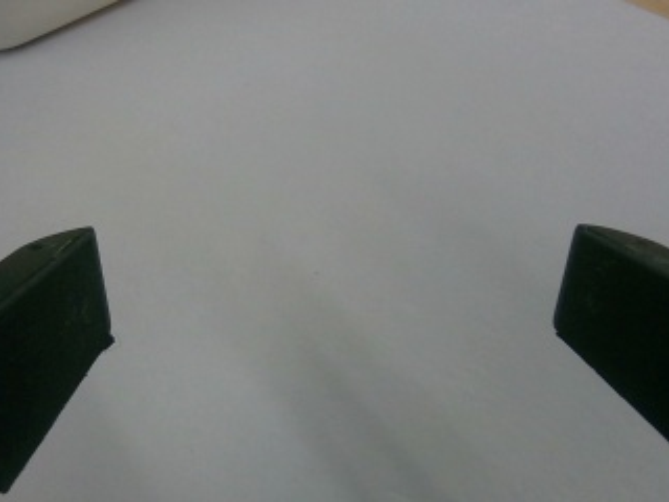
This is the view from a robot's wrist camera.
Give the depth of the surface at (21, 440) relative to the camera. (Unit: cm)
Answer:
6.1
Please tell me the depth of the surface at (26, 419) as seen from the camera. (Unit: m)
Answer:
0.062
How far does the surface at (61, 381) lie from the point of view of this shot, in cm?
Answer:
7.1
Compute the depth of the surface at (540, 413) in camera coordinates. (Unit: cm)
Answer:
17.1
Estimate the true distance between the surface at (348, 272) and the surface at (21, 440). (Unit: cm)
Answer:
15.0
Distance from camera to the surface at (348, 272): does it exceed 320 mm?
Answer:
no
